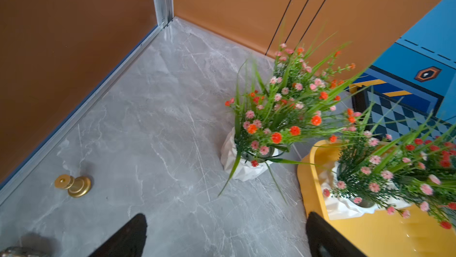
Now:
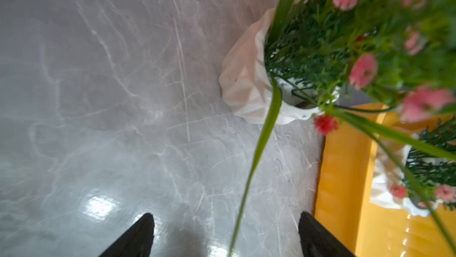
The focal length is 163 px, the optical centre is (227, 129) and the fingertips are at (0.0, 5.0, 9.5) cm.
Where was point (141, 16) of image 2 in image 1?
[178, 140]
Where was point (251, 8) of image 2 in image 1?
[230, 122]
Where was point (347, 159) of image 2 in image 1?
[309, 188]
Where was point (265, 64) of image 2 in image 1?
[236, 148]
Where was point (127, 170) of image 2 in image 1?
[176, 226]
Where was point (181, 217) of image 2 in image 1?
out of view
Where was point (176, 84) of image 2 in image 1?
[198, 168]
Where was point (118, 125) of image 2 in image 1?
[170, 198]
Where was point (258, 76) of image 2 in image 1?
[235, 154]
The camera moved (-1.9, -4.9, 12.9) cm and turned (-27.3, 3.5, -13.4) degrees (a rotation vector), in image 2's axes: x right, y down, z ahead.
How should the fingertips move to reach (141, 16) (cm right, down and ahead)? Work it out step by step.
In image 1: (178, 140)
Lens distortion: small
Without the rotation = (178, 140) rotated by (27.3, -3.5, 13.4) degrees = (169, 43)
Parallax in x = 169 - 141 = 28 px
Pixels from centre = 169 - 227 = -58 px
Depth = (focal length * move right - pixels from centre * move ahead) / parallax = (163 * (-1.9) - (-58) * 12.9) / 28 = (-309.7 - (-748.2)) / 28 = 438.5 / 28 = 15.7 cm
Right of the camera ~ -8.3 cm
Down from the camera ~ -10.2 cm
From the fingertips = (right, down, depth) - fingertips = (-8.3, -10.2, 15.7) - (0.0, 5.0, 9.5) = (-8.3, -15.2, 6.2) cm
Would closing now pinch that exact spot? no
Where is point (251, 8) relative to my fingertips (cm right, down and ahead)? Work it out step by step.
In image 1: (230, 122)
Lens distortion: small, but non-square pixels can throw off triangulation
Depth ~ 18.9 cm
Right of the camera ~ 2.8 cm
Down from the camera ~ -13.1 cm
From the fingertips = (right, down, depth) - fingertips = (2.8, -13.1, 18.9) - (0.0, 5.0, 9.5) = (2.8, -18.1, 9.4) cm
Would closing now pinch that exact spot? no
